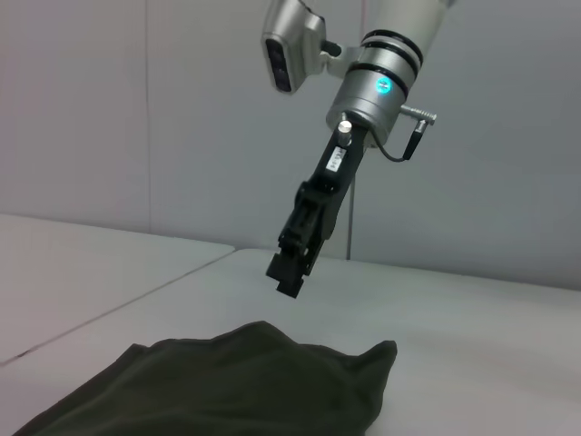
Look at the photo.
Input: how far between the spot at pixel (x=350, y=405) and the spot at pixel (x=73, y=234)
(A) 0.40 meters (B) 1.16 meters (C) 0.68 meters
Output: (C) 0.68 meters
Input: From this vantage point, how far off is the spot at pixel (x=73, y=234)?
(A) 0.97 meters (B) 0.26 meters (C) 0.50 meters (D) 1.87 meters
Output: (A) 0.97 meters
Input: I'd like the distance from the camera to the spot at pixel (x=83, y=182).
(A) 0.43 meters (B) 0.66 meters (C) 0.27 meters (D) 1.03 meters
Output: (D) 1.03 meters
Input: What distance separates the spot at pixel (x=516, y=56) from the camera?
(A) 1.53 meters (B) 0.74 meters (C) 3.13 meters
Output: (B) 0.74 meters
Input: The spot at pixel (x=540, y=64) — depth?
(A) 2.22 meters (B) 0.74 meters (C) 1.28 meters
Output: (B) 0.74 meters
